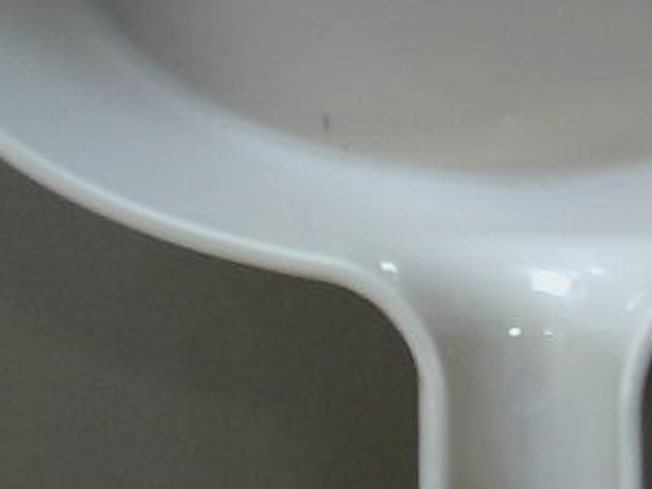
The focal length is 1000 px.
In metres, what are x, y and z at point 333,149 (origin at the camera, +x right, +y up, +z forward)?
(0.002, 0.018, 0.188)

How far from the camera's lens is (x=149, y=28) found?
0.634 ft

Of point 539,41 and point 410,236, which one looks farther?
point 539,41

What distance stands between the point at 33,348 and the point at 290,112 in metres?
0.09

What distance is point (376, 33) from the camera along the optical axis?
19.0 cm

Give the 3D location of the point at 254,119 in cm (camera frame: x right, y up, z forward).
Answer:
(-1.3, 2.4, 19.0)

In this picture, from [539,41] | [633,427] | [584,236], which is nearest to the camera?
[633,427]

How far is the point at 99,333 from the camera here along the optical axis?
23.6cm

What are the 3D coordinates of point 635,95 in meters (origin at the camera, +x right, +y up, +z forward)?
(0.058, 0.028, 0.182)

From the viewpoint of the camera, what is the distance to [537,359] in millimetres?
129

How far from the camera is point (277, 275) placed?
0.23m

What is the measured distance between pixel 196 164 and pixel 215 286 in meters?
0.06

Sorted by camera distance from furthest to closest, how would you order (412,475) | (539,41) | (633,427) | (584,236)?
1. (412,475)
2. (539,41)
3. (584,236)
4. (633,427)

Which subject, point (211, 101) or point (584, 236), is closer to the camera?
point (584, 236)

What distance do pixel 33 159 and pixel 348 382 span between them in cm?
10.1

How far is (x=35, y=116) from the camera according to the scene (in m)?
0.16

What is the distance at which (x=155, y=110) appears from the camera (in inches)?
7.30

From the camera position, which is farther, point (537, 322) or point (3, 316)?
point (3, 316)

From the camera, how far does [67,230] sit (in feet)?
0.77

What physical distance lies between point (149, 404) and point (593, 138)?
119 mm

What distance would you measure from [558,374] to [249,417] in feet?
0.38

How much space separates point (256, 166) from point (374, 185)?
21 millimetres

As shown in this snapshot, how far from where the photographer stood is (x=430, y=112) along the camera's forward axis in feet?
0.62
